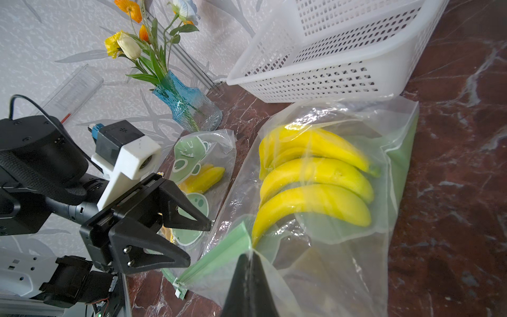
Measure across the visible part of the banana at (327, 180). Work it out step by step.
Actual span ≈ 13.7 cm
Edges: (263, 181), (367, 180)
Apparent span = sqrt((367 - 263)^2 + (181 - 180)^2) = 104 px
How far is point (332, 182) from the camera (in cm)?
19.6
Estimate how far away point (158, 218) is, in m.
0.24
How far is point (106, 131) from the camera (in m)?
0.16
